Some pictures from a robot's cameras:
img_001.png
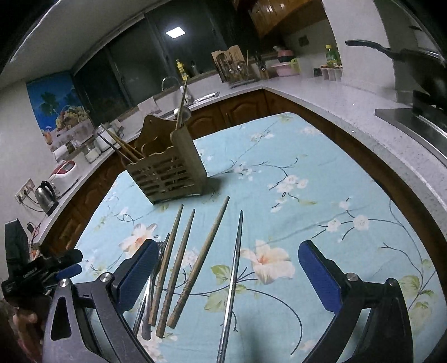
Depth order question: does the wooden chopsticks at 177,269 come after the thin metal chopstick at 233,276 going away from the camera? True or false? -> true
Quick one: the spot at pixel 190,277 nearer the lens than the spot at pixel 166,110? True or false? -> true
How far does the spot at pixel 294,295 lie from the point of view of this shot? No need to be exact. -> 149 mm
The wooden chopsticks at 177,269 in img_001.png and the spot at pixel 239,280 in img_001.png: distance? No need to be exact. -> 95 mm
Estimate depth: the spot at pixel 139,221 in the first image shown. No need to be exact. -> 354 mm
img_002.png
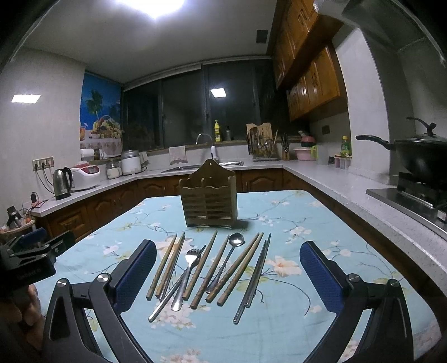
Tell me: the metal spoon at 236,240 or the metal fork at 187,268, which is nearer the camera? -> the metal fork
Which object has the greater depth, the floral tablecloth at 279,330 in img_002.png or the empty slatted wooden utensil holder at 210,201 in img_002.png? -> the empty slatted wooden utensil holder
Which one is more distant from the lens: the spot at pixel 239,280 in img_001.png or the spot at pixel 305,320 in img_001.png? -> the spot at pixel 239,280 in img_001.png
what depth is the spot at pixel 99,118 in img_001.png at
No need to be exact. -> 1771 mm
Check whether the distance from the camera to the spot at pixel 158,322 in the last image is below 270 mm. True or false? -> true
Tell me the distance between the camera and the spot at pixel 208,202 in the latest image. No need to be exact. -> 456 mm
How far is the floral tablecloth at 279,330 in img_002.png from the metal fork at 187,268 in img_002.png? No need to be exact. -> 201 mm
